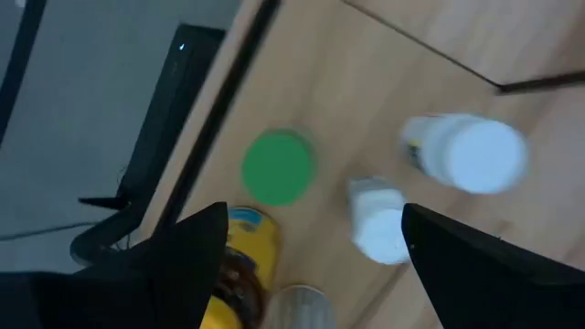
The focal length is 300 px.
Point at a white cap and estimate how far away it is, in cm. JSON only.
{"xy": [486, 153], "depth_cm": 16.4}
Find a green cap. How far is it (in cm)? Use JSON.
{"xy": [281, 149], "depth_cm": 22.5}
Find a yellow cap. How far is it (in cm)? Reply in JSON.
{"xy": [220, 312], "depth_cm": 16.3}
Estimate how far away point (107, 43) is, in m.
1.079
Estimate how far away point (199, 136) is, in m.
0.300
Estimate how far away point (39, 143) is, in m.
1.189
